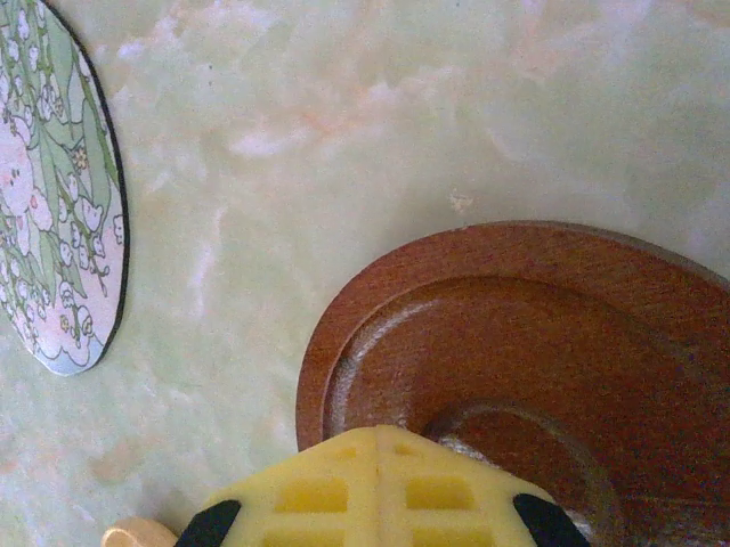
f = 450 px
Q: Of point (438, 500) and point (266, 447), which lies nearer to the camera? Return JSON.
A: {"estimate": "point (438, 500)"}
Q: Please tell me the depth of point (471, 149) as seen from the camera. (in centimeters) Return JSON.
A: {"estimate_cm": 8.9}
Q: Report the depth value at point (430, 204). (in centimeters) Return JSON.
A: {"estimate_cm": 9.6}
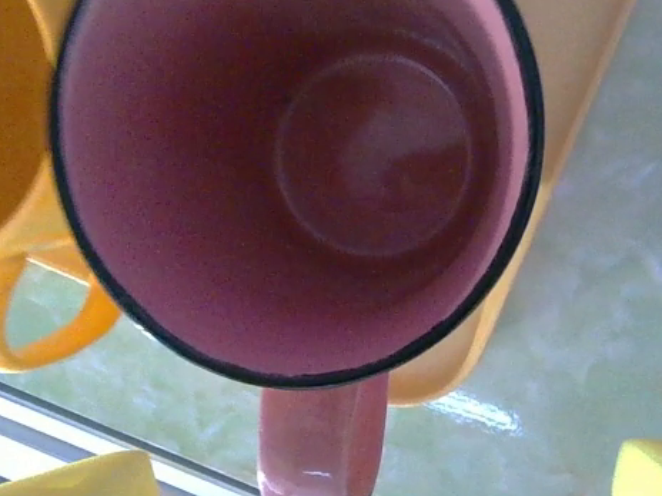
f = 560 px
Q: Of point (564, 274) and point (144, 280), which lies nearer to the camera? Return JSON.
A: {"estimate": "point (144, 280)"}
Q: Please tell me the depth of point (521, 37) as seen from the camera. (in centimeters) Return JSON.
A: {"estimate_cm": 8.4}
Q: Report the depth value at point (634, 465). (in centimeters) Return JSON.
A: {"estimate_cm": 8.3}
